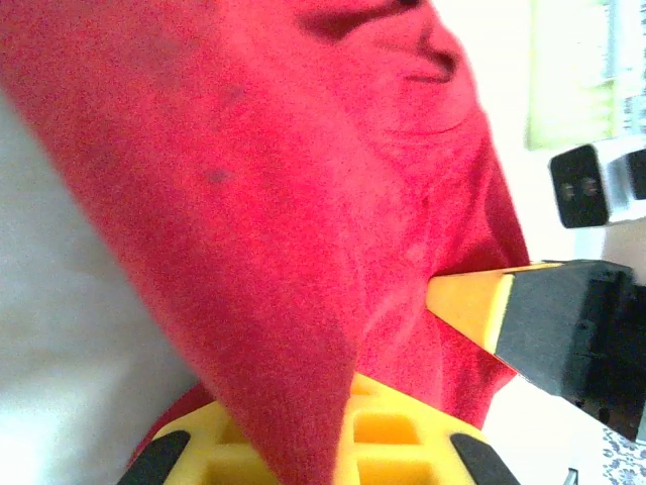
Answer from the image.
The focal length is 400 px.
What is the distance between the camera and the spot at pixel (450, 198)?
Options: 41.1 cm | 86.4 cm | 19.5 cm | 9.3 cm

19.5 cm

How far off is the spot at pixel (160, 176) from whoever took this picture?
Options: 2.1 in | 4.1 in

4.1 in

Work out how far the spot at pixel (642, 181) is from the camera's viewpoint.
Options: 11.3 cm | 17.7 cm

17.7 cm

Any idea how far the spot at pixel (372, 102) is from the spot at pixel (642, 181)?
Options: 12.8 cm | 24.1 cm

12.8 cm

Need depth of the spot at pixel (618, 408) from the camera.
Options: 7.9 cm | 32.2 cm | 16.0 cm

16.0 cm

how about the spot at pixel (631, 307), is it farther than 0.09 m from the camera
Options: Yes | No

Yes

